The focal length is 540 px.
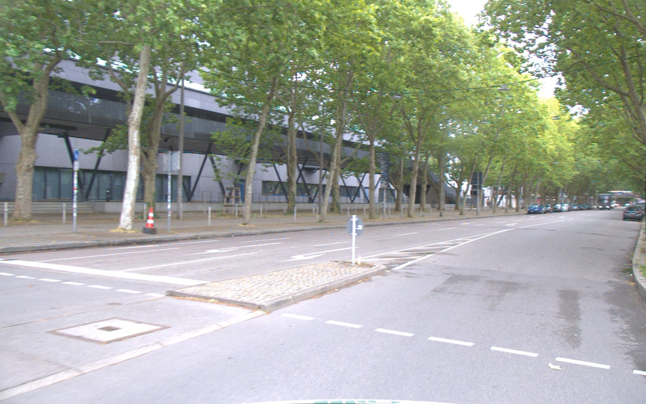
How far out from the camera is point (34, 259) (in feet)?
43.9

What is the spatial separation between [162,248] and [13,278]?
6925mm

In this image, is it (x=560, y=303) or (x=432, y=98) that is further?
(x=432, y=98)

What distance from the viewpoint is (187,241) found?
1999 cm

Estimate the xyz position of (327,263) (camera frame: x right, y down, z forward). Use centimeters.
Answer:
(-1, 133, 1164)

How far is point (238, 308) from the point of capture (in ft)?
23.8

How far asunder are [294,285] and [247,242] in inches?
414

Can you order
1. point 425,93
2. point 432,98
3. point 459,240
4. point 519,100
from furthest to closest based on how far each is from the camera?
point 519,100, point 432,98, point 425,93, point 459,240

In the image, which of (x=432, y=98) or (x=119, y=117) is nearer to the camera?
(x=119, y=117)

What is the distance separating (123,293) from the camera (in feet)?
27.5

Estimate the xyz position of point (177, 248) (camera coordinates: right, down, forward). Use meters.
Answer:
(-4.58, 1.45, 16.47)

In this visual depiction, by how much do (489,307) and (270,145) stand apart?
3561cm

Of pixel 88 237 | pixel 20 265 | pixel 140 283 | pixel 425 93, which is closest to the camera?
pixel 140 283

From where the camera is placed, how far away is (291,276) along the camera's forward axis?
31.5 ft

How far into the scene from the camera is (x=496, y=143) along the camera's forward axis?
57997 mm

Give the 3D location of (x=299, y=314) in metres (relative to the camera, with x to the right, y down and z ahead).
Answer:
(-0.39, 1.49, 7.32)

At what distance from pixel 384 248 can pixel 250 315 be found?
400 inches

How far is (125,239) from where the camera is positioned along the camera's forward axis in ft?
61.7

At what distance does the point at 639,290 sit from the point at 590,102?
3827 centimetres

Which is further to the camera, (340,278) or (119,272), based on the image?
(119,272)

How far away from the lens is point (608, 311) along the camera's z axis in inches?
314

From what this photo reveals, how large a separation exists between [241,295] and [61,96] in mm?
29477

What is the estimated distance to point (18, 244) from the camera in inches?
642
